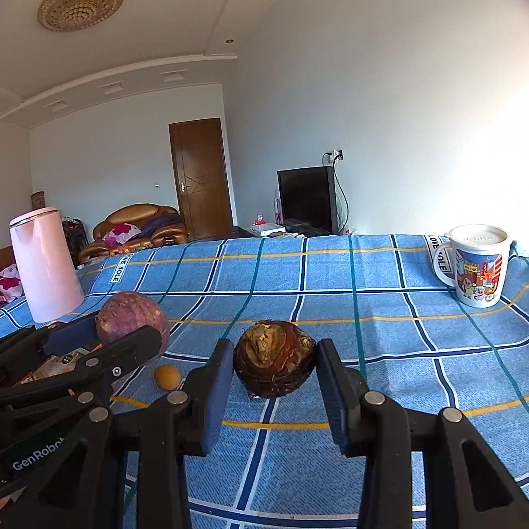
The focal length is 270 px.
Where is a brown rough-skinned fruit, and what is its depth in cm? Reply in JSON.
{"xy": [273, 355], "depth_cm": 11.0}
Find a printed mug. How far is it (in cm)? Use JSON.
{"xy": [479, 248], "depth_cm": 25.7}
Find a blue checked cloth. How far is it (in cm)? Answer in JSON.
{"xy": [443, 347], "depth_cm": 23.1}
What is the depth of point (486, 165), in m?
0.738
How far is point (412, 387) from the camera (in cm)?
19.6
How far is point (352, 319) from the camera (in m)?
0.315
